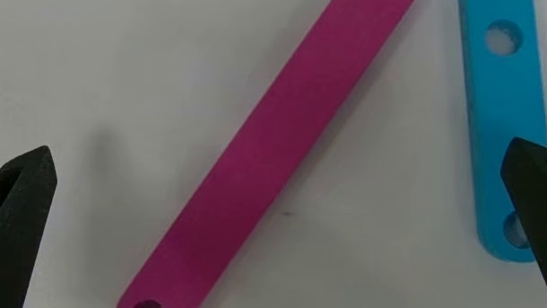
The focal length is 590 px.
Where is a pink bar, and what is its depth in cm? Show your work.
Pixel: (275, 139)
Edges: (242, 126), (297, 165)
Size in pixels = √((297 - 242)² + (165 - 126)²) = 67 px
True size ≈ 1.7 cm
Depth = focal length · true size / size in pixels = 590 · 1.7 / 67 = 15.0 cm
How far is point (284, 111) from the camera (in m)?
0.152
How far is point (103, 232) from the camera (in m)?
0.159
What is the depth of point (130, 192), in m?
0.160
